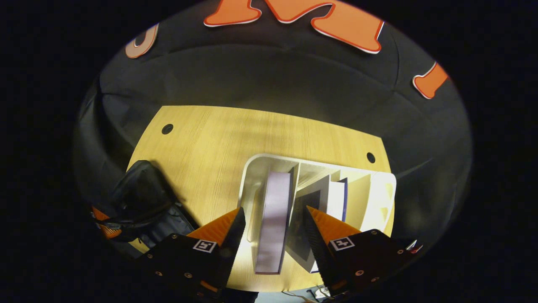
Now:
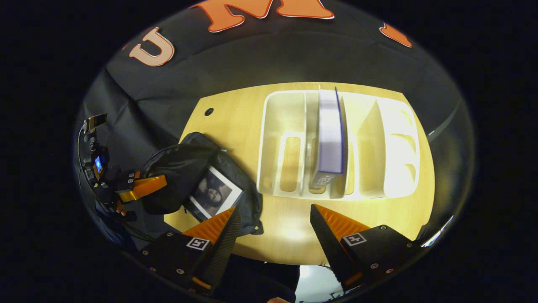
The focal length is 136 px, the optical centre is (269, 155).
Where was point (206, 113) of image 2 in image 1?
[164, 130]
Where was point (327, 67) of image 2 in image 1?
[321, 106]
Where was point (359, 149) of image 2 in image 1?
hidden
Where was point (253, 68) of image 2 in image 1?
[233, 86]
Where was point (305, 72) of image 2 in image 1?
[293, 105]
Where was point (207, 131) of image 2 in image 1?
[161, 157]
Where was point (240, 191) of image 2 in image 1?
hidden
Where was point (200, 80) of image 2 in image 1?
[167, 86]
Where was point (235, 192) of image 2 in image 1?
hidden
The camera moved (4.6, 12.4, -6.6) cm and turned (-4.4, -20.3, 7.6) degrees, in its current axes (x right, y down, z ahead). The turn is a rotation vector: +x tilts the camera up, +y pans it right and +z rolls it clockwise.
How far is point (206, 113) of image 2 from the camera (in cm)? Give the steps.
Match in image 1: (164, 130)
Lens distortion: too large to triangulate
Depth ≈ 56.7 cm
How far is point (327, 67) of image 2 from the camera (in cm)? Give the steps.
Match in image 1: (321, 106)
Lens distortion: too large to triangulate
Depth ≈ 34.3 cm
